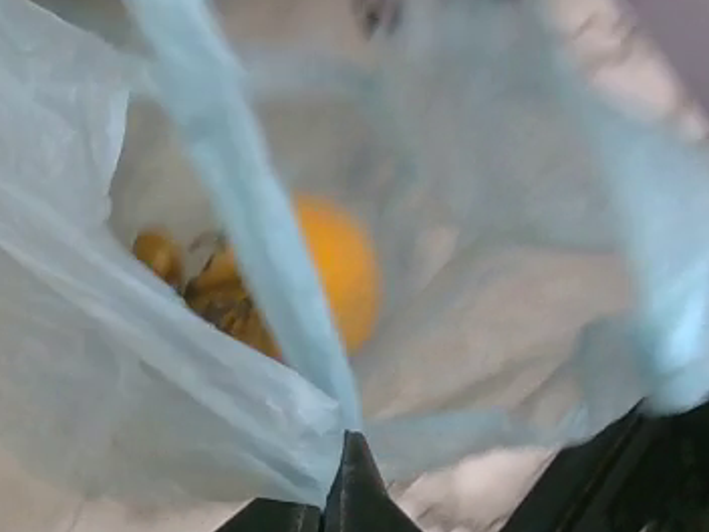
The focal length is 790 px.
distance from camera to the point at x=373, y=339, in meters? 0.414 meters
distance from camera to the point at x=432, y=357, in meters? 0.424 meters
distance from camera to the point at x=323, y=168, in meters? 0.448 meters
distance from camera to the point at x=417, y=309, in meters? 0.437 meters
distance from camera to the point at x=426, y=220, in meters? 0.466 meters
